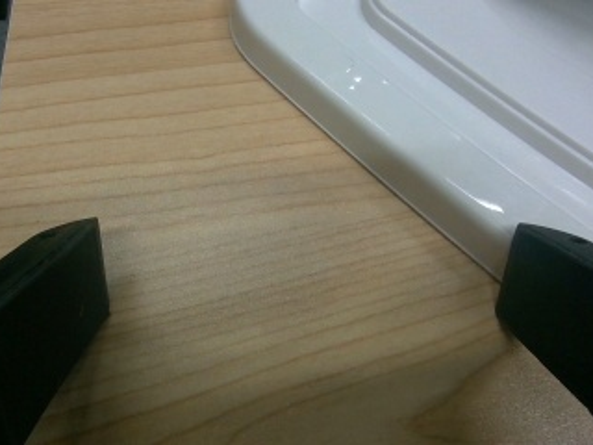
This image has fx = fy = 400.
What's the 3D distance the spot at (295, 264) to the spot at (512, 267)?
Answer: Around 0.05m.
How far off is the spot at (419, 125) from the spot at (60, 41)?
Answer: Around 0.12m.
Depth reading at the white lid at (391, 112)? Write "can't see it" for anything that's not in the picture.
Answer: Around 0.12m.
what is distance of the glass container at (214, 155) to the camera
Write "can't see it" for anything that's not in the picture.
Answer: can't see it
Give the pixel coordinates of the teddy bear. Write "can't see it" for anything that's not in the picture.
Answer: can't see it
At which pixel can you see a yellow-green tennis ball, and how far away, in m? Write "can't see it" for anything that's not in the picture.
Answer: can't see it
